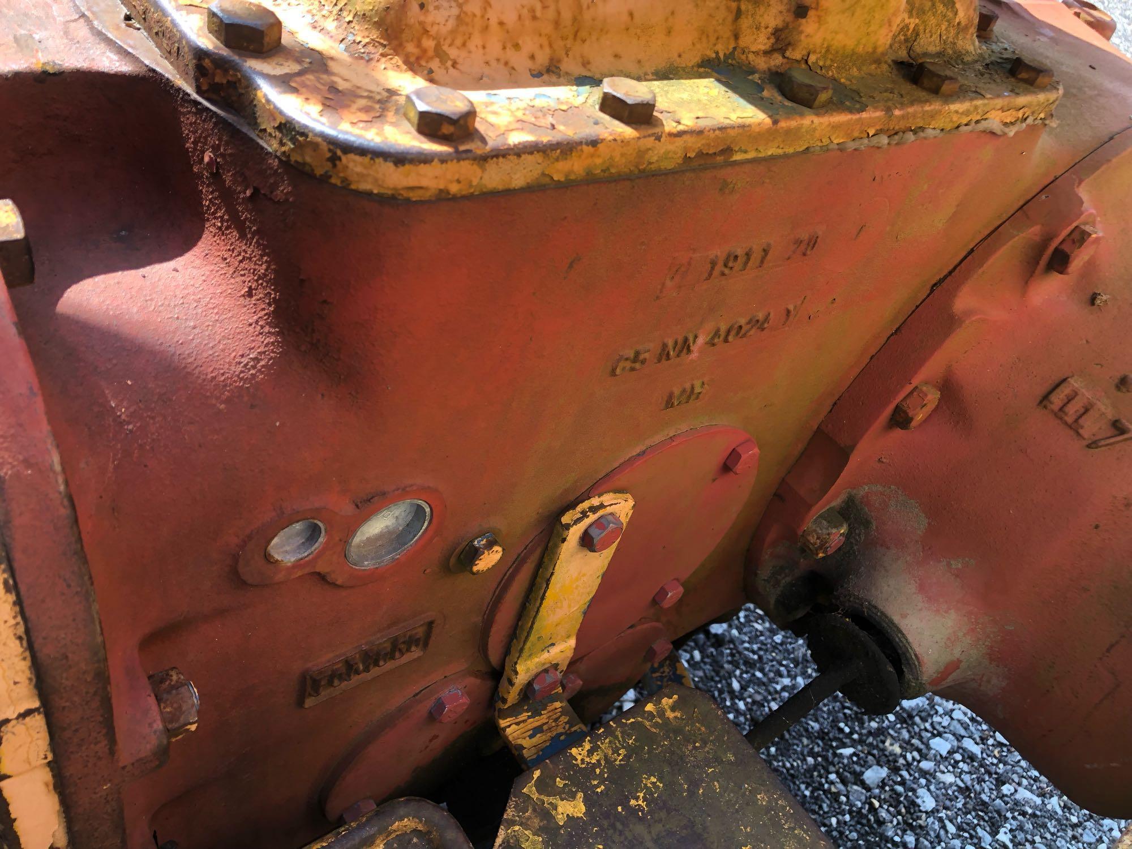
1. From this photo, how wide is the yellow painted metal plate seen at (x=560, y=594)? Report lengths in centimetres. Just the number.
2.7
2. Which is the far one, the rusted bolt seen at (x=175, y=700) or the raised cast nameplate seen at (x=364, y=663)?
raised cast nameplate
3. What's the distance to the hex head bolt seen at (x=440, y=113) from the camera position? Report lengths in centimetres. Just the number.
35.4
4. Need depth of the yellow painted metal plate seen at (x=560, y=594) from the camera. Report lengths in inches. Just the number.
21.6
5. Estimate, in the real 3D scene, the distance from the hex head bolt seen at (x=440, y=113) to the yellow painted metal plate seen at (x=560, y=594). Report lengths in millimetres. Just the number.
265
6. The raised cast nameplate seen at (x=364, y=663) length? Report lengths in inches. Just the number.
2.4
